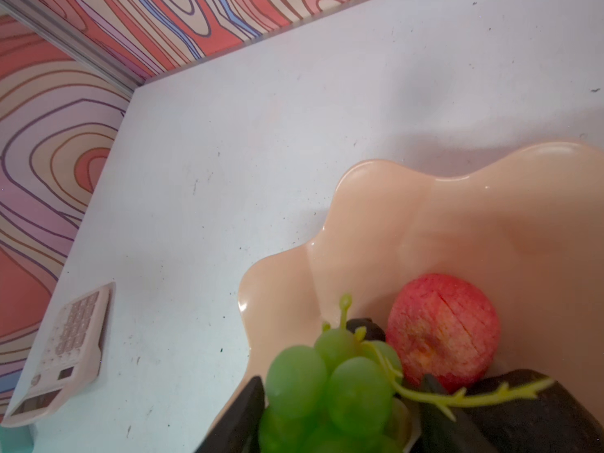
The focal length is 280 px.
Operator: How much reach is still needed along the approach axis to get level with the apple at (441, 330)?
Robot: 3.3 cm
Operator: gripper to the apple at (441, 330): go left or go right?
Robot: right
